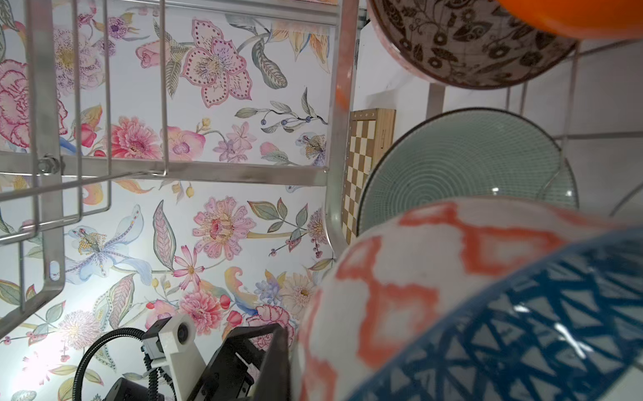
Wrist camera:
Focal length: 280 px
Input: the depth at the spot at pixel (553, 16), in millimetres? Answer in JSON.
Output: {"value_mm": 92}
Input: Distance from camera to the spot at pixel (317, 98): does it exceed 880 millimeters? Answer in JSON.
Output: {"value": false}
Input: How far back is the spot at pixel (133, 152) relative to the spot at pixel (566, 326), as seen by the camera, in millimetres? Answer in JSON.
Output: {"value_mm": 474}
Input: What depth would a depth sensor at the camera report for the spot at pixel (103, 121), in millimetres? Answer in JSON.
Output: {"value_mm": 552}
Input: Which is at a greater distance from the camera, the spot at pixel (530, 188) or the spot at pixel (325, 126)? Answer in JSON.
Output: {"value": "spot at pixel (325, 126)"}
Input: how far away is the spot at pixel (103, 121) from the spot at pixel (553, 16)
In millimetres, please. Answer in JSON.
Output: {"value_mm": 716}
